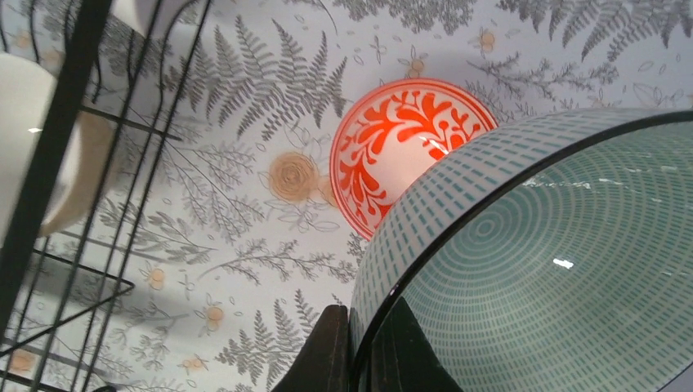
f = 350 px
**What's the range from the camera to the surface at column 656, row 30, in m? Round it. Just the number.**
0.28

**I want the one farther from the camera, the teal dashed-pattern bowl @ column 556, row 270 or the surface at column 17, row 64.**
surface at column 17, row 64

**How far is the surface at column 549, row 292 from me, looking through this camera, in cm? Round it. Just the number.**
13

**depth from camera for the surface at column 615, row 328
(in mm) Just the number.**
120

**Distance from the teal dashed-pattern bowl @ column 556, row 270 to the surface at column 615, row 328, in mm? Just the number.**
25

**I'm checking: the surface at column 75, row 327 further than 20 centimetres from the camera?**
Yes

